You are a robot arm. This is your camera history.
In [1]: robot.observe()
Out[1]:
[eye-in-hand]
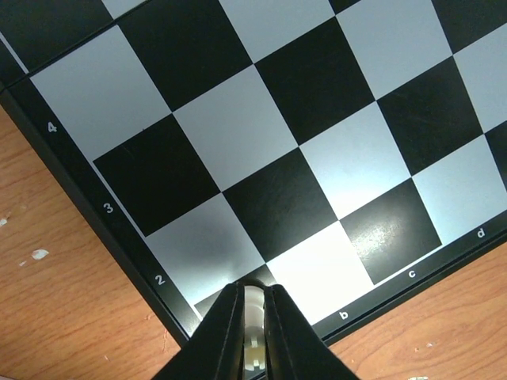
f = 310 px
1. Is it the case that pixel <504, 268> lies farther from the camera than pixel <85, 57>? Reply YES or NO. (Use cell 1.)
YES
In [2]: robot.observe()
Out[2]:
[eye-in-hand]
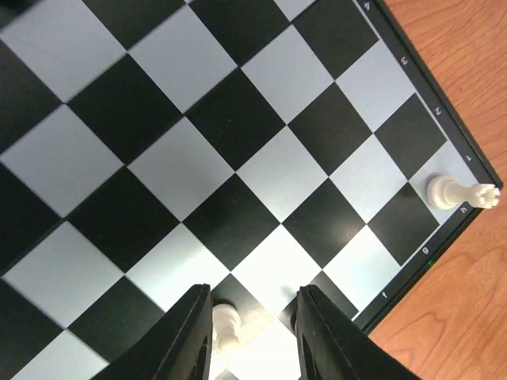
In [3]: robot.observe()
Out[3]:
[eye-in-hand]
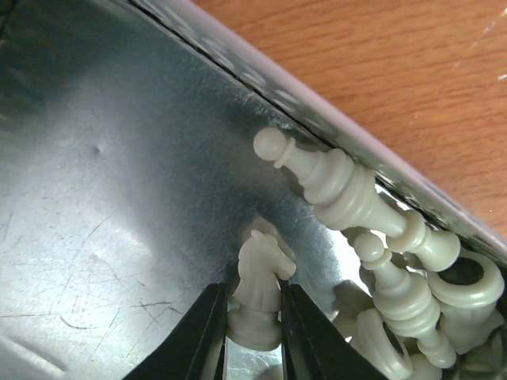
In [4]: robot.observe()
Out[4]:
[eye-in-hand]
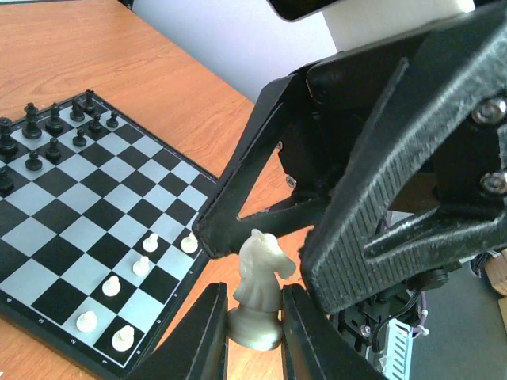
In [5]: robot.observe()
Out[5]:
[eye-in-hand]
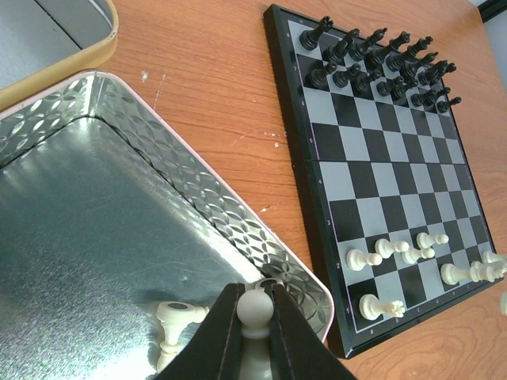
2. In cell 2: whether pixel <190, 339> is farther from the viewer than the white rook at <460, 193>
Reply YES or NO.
NO
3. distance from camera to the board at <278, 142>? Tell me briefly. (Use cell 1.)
Somewhere near 10.8 cm.
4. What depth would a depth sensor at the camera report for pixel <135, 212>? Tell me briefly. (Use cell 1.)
The depth is 10.8 cm.
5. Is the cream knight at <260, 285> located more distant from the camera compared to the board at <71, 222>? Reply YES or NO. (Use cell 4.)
NO
